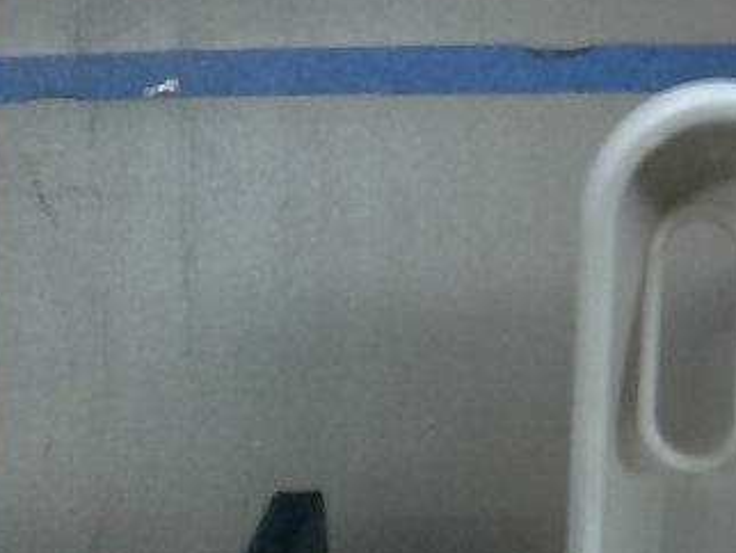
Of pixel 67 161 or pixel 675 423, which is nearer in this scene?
pixel 675 423

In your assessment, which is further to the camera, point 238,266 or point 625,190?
point 238,266

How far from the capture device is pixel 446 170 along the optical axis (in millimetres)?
222

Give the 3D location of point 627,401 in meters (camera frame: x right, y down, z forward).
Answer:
(0.052, 0.025, 0.211)

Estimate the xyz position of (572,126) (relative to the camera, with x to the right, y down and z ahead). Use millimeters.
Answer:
(42, -31, 217)

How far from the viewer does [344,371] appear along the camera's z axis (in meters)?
0.23

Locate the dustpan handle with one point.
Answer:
[702, 499]

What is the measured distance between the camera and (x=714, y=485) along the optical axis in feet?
0.67

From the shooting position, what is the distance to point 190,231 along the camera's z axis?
0.764 ft

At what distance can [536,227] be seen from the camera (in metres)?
0.22

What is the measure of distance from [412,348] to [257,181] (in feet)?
0.16

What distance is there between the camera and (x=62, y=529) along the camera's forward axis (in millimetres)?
236

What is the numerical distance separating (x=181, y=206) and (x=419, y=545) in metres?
0.09

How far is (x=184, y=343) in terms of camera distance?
0.762 ft

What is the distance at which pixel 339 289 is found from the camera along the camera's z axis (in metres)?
0.23

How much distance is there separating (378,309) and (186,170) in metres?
0.05

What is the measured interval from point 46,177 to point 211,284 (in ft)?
0.14
